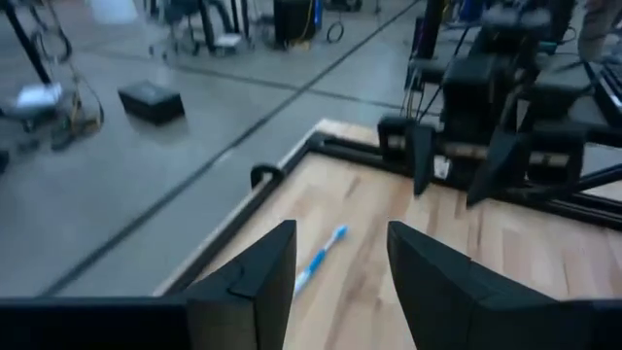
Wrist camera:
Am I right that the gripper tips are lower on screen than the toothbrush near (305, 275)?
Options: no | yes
no

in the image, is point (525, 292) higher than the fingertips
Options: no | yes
no

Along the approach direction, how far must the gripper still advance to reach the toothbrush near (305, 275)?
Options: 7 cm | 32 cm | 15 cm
32 cm

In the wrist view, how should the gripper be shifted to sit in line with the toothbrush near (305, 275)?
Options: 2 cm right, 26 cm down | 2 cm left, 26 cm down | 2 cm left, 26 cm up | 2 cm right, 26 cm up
2 cm left, 26 cm down

